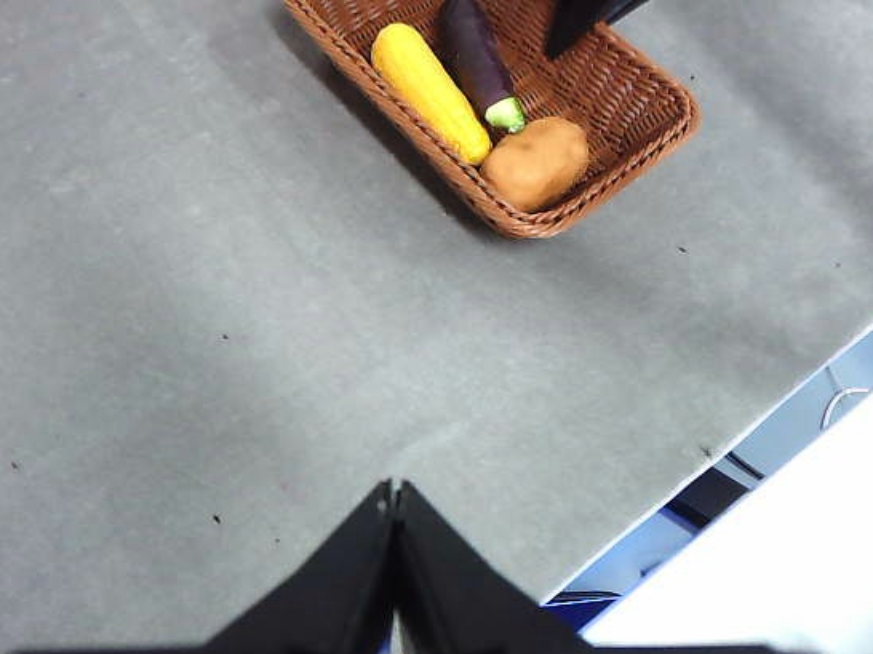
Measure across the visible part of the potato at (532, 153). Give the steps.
Physical size: about 5.3 cm
Endpoints: (514, 135), (567, 188)
Size in pixels = sqrt((567 - 514)^2 + (188 - 135)^2) = 75 px
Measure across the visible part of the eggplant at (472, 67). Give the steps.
Physical size: about 3.6 cm
Endpoints: (453, 75), (499, 57)
Size in pixels = sqrt((499 - 453)^2 + (75 - 57)^2) = 49 px
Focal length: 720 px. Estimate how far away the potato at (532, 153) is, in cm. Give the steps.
Depth = focal length * physical size / size in pixels = 720 * 5.3 / 75 = 50.9 cm
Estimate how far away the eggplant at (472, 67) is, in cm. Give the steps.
Depth = focal length * physical size / size in pixels = 720 * 3.6 / 49 = 52.9 cm
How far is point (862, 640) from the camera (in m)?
0.436
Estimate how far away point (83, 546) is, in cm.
41.8
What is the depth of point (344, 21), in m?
0.573
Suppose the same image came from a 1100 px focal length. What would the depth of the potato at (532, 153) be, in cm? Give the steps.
Depth = focal length * physical size / size in pixels = 1100 * 5.3 / 75 = 77.7 cm
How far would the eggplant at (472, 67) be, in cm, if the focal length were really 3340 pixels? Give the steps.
Depth = focal length * physical size / size in pixels = 3340 * 3.6 / 49 = 245.4 cm
